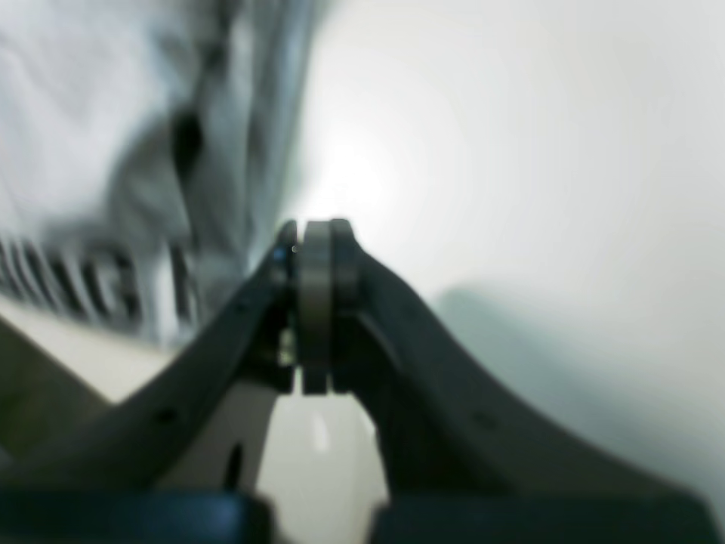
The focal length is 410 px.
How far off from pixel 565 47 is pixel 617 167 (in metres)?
0.044

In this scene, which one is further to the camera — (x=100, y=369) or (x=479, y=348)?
(x=100, y=369)

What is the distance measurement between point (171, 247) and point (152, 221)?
20 mm

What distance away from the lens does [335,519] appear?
6.81 inches

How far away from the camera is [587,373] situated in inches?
5.60

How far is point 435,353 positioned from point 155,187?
0.637 ft

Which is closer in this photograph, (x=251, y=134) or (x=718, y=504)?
(x=718, y=504)

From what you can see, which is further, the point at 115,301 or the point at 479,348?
the point at 115,301

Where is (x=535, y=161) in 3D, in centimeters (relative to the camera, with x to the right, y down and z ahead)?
(5.8, -3.8, 14.8)

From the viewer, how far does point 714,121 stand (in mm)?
131

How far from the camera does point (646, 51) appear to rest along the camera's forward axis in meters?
0.137

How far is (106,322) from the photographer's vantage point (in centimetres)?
22.4

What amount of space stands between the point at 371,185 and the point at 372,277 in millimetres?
84

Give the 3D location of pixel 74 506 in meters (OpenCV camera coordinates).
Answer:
(-0.027, 0.022, 0.036)

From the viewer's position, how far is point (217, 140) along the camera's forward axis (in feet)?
0.644

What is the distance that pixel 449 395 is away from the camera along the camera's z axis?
63 millimetres

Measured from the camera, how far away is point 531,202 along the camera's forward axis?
0.487ft

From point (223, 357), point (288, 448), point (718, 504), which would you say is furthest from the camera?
point (288, 448)

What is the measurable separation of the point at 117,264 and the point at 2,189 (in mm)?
131

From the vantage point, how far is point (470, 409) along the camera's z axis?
6.1cm

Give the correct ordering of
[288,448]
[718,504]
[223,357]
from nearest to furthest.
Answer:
1. [223,357]
2. [718,504]
3. [288,448]

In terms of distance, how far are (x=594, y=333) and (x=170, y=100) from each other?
217mm

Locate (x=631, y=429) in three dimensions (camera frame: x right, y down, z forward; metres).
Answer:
(0.084, 0.049, 0.138)
